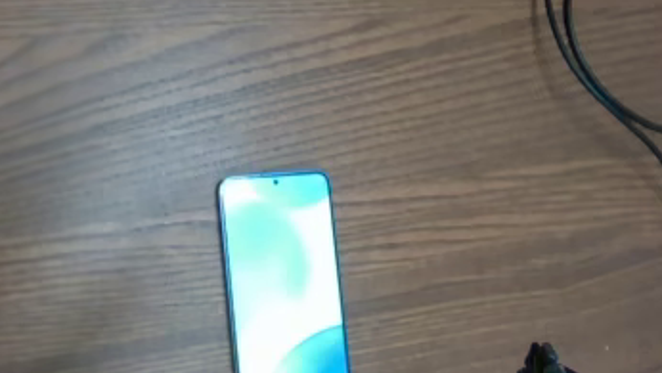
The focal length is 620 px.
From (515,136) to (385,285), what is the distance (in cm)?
15.4

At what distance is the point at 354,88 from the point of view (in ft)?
1.443

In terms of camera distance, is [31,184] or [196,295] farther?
[196,295]

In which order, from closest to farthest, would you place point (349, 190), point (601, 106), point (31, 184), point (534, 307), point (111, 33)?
point (31, 184) < point (111, 33) < point (349, 190) < point (534, 307) < point (601, 106)

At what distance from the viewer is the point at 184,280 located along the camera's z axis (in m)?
0.381

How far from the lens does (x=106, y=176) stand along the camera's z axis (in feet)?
1.200

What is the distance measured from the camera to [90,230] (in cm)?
36.0

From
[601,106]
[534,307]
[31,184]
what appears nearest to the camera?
[31,184]

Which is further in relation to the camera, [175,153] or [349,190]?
[349,190]

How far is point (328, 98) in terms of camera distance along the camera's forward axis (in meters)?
0.431

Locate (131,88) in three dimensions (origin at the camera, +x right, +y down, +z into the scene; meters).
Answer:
(-0.126, -0.061, 0.376)

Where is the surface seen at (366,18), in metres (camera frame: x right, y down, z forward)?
(0.024, -0.120, 0.448)

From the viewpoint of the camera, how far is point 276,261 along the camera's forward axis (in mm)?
398

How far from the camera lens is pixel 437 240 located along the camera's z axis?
456mm

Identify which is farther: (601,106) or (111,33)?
(601,106)

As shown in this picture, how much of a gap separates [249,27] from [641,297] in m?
0.366

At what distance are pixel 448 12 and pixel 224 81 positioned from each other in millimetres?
182

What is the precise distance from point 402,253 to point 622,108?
0.225 m

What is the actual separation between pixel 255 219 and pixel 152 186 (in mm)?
68

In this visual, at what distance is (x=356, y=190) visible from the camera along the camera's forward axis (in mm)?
434

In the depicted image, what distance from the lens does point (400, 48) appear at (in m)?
0.458

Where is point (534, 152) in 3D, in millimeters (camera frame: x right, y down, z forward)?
(149, -26, 496)

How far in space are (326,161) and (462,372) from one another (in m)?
0.175
